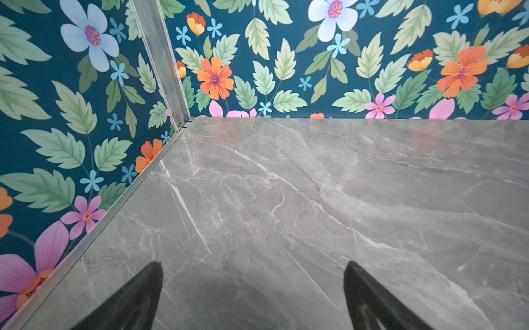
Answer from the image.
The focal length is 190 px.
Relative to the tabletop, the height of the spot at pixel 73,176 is 1.6 inches.
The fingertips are 3.7 inches off the tabletop.
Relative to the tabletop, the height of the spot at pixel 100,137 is 2.5 inches.
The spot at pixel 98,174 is 0.9 inches above the tabletop.
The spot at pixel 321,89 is 2.0 inches above the tabletop.
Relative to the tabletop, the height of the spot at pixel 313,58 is 4.3 inches.
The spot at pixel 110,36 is 7.0 inches above the tabletop.
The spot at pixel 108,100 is 4.0 inches above the tabletop.
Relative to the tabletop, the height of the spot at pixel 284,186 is 0.0 inches.
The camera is 7.5 inches above the tabletop.
